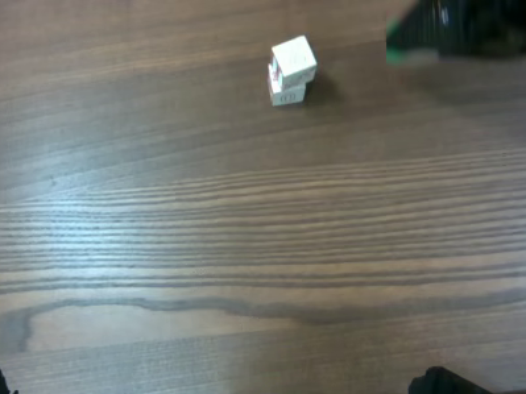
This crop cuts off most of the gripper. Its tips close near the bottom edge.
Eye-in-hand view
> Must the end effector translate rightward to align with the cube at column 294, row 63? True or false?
true
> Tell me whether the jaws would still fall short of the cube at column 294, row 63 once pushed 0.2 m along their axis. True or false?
true
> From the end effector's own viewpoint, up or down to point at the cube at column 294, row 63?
up
